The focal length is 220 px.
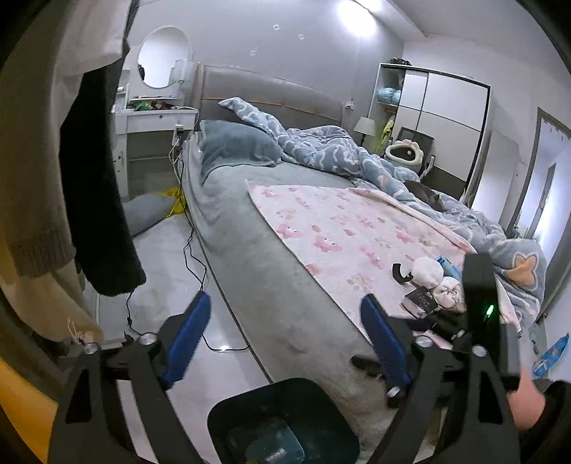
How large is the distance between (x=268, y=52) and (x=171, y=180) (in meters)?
1.425

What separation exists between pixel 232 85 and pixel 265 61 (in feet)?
1.493

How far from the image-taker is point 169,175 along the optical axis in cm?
155.2

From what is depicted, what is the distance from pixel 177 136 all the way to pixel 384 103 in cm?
255.9

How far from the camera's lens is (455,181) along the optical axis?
5.723ft

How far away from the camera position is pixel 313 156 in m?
1.145

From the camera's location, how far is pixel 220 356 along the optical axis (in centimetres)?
61.0

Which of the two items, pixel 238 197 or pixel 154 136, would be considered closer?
pixel 238 197

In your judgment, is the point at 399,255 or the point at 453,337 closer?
the point at 453,337

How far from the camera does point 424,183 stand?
204.3 cm

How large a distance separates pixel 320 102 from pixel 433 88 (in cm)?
138.1

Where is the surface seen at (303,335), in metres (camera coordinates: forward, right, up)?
(0.365, 0.032, -0.186)

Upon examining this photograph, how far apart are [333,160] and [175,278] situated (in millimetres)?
950

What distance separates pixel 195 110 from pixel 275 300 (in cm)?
139.3

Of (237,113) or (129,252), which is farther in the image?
(237,113)

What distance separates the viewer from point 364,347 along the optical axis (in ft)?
0.919

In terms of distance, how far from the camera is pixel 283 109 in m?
1.697

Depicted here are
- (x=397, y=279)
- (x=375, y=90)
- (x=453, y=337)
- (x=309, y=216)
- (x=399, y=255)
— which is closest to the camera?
(x=453, y=337)

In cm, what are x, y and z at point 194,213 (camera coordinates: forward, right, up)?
(100.5, -43.9, 9.0)

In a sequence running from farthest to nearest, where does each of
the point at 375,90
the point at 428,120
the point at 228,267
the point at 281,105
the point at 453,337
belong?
the point at 375,90, the point at 428,120, the point at 281,105, the point at 228,267, the point at 453,337

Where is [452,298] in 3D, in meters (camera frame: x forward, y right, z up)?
(0.330, 0.331, -0.130)

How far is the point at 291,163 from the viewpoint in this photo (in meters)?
1.188

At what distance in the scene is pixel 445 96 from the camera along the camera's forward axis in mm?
1575
